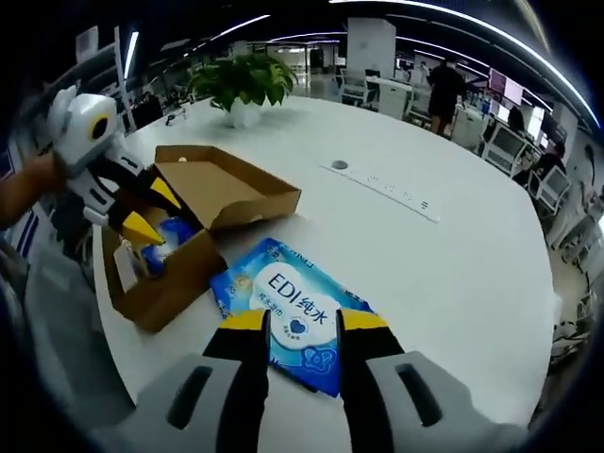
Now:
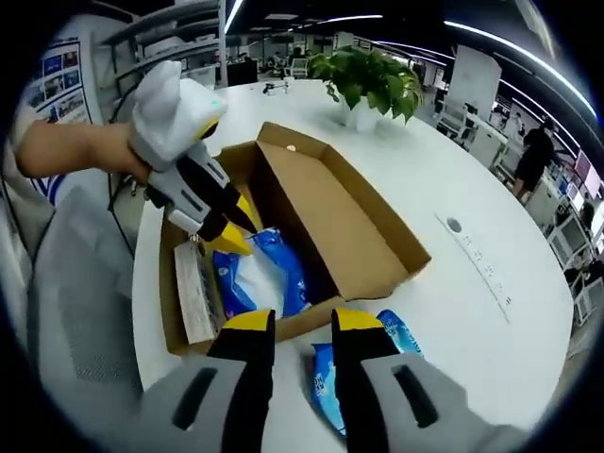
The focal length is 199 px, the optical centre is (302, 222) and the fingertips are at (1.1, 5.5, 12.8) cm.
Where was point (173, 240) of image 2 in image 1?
[112, 248]
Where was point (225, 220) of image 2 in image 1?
[128, 210]
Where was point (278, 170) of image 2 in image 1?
[171, 178]
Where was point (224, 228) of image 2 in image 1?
[127, 217]
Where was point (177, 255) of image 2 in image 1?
[116, 256]
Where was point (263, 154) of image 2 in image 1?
[159, 171]
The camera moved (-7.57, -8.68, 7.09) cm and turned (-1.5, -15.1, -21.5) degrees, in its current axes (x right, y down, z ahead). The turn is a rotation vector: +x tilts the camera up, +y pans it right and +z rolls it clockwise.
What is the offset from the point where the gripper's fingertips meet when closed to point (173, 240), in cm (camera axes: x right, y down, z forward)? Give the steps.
Same point in image 1: (112, 248)
Lens distortion: too large to triangulate
Estimated depth ≈ 21.0 cm
Right of the camera ≈ -16.1 cm
Down from the camera ≈ 2.1 cm
Offset = (right, down, depth) - fingertips = (-16.1, 2.1, 21.0) - (1.1, 5.5, 12.8) = (-17.2, -3.4, 8.2) cm
Between the fingers? no
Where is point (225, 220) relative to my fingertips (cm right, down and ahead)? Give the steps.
Same point in image 1: (128, 210)
Lens distortion: too large to triangulate
Estimated depth ≈ 18.7 cm
Right of the camera ≈ -7.7 cm
Down from the camera ≈ -0.3 cm
Offset = (right, down, depth) - fingertips = (-7.7, -0.3, 18.7) - (1.1, 5.5, 12.8) = (-8.8, -5.8, 5.9) cm
Between the fingers? no
